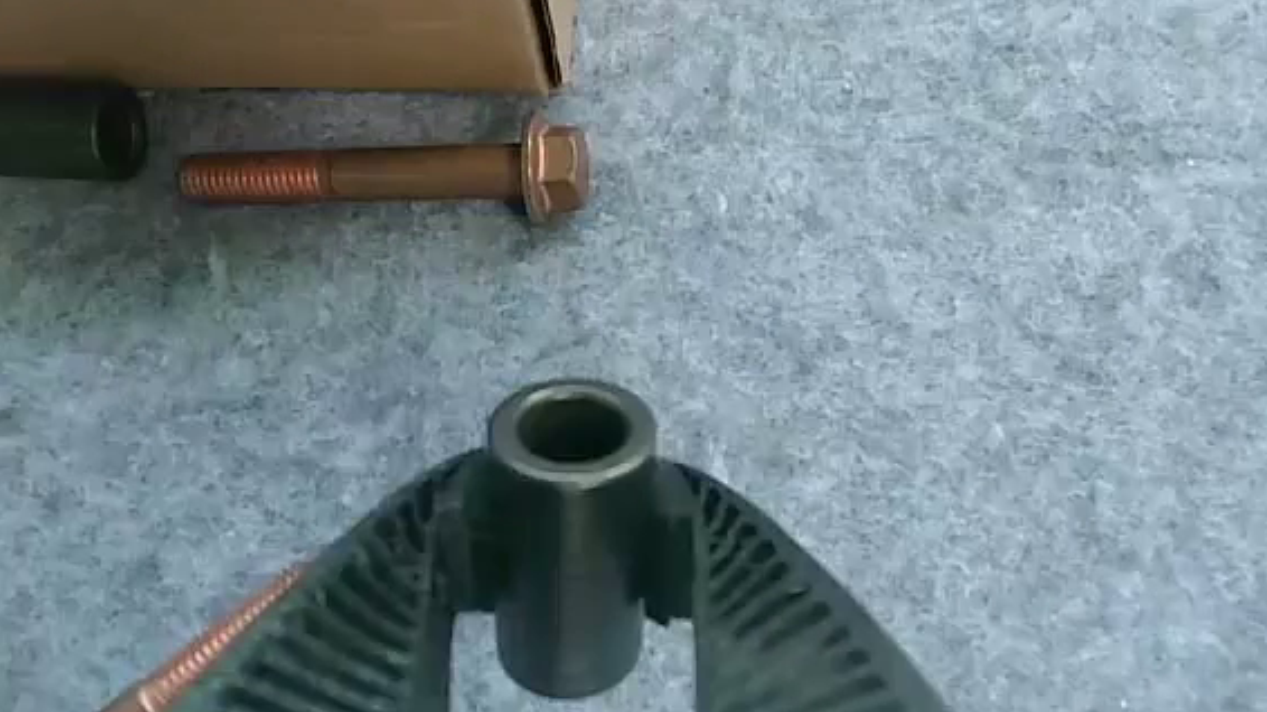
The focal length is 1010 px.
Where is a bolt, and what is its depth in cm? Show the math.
Position in the image: (383, 171)
Opposite edges: (180, 169), (587, 169)
Size in the image = 587 - 180 = 407 px
True size: about 7.3 cm
Depth = focal length * true size / size in the image = 1010 * 7.3 / 407 = 18.1 cm
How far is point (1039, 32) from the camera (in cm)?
19.8
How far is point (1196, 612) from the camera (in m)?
0.165
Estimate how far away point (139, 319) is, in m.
0.192
